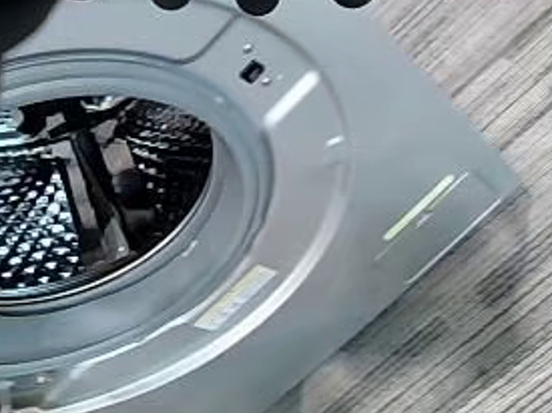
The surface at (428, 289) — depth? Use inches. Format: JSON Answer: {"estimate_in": 30.6}
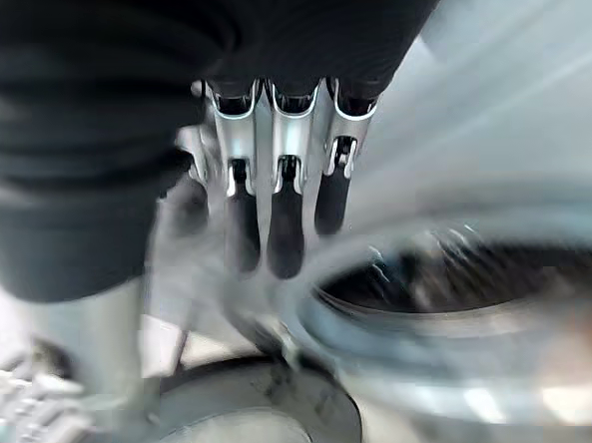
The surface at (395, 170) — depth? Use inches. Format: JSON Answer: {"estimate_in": 8.0}
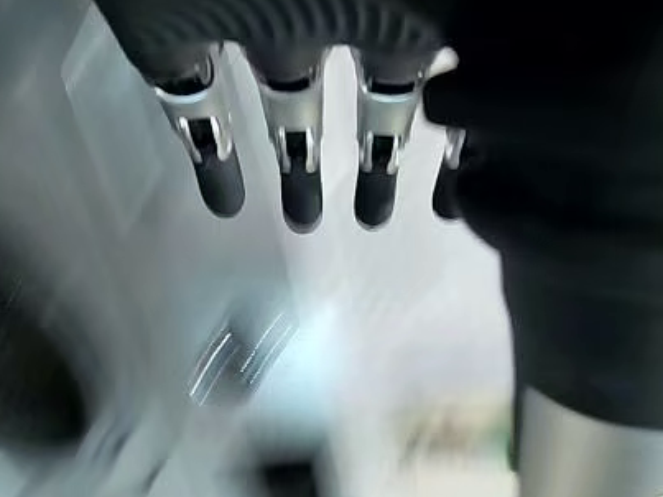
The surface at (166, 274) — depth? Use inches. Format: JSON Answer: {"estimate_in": 15.7}
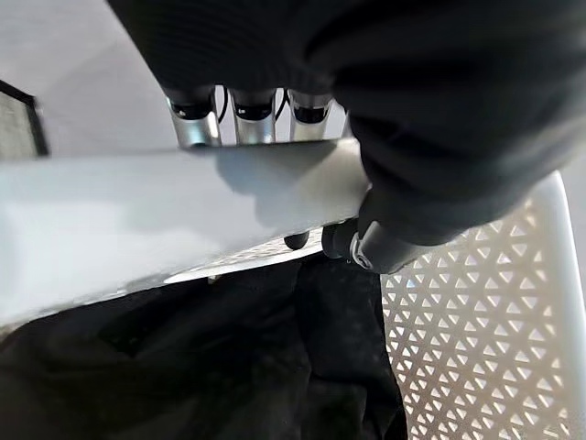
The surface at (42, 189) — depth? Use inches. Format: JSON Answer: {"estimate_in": 2.6}
